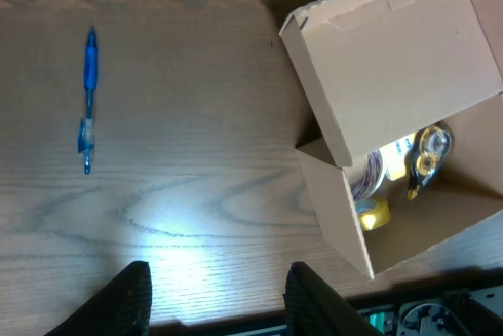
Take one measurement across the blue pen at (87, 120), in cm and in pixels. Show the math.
Physical span ~ 14.3 cm
Endpoints: (85, 172), (91, 30)
Apparent span = sqrt((91 - 85)**2 + (172 - 30)**2) = 142 px
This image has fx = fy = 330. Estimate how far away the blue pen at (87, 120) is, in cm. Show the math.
Depth = focal length * physical span / apparent span = 330 * 14.3 / 142 = 33.2 cm
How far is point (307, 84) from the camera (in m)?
0.32
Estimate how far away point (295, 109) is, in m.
0.39
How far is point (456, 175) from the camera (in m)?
0.43
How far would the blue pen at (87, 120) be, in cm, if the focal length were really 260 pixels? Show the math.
Depth = focal length * physical span / apparent span = 260 * 14.3 / 142 = 26.2 cm
